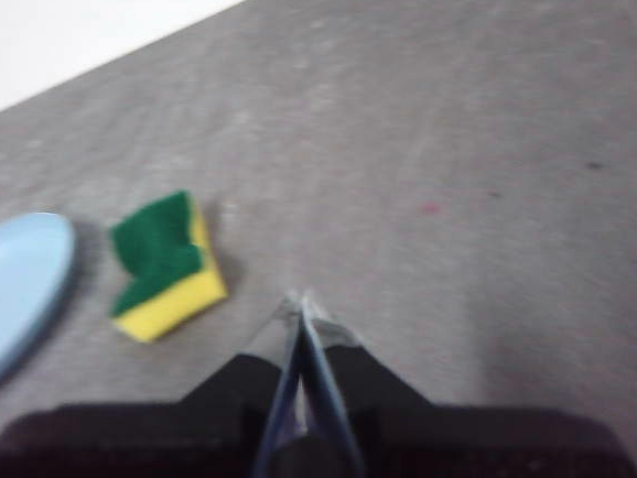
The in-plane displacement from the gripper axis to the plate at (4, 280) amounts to 265 millimetres left and 146 millimetres down.
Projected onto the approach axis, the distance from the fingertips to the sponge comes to 190 millimetres.
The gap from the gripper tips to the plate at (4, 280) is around 412 millimetres.
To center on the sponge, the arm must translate left.
